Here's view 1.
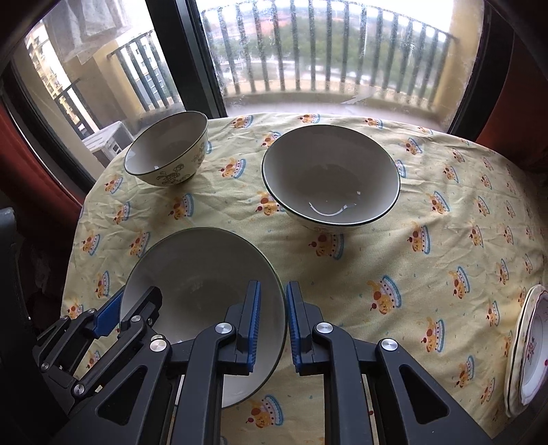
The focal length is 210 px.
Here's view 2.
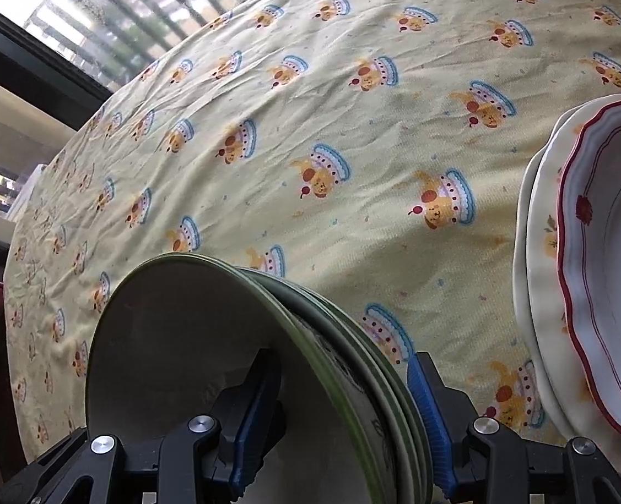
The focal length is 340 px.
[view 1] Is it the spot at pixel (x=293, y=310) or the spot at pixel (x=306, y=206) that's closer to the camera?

I'd say the spot at pixel (x=293, y=310).

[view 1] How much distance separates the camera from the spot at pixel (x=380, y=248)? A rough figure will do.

Maybe 21cm.

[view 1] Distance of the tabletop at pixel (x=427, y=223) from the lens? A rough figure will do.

Roughly 21cm.

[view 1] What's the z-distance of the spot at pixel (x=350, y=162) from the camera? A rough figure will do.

Maybe 21cm.

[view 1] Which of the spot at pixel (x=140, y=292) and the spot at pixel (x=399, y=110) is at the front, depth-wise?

The spot at pixel (x=140, y=292) is in front.

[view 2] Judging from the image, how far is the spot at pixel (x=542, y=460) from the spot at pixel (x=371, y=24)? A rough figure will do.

That's roughly 31cm.

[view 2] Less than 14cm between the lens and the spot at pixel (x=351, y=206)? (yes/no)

No

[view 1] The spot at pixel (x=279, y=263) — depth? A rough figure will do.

Close to 21cm.

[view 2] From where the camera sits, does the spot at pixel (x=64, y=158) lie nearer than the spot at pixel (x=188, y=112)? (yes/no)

No

